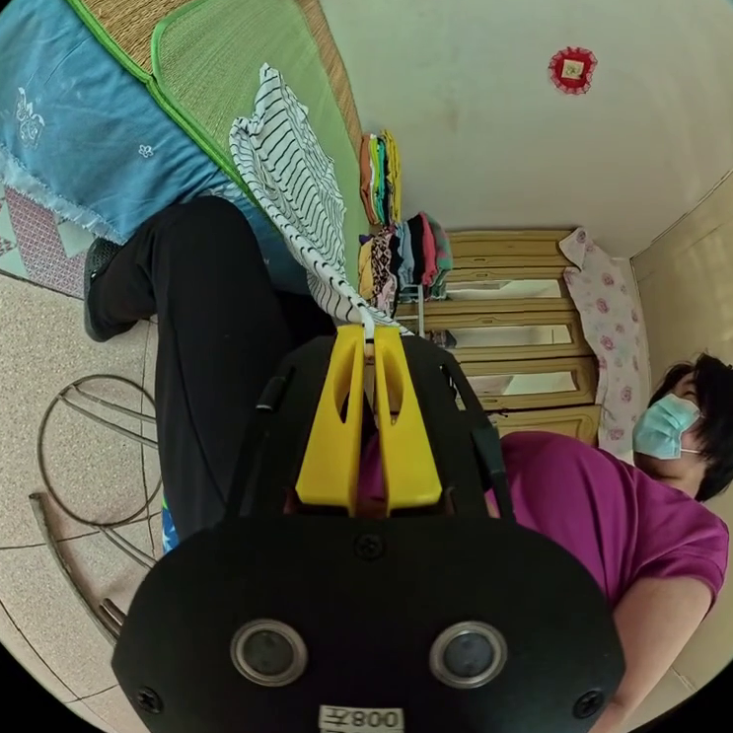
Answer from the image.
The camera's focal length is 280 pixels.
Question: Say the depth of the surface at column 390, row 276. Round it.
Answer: around 124 centimetres

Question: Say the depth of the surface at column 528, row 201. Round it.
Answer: around 169 centimetres

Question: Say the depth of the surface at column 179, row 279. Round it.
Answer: around 28 centimetres

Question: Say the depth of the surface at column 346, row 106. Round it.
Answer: around 90 centimetres

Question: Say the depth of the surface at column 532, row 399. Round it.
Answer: around 188 centimetres

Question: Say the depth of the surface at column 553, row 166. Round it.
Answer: around 127 centimetres

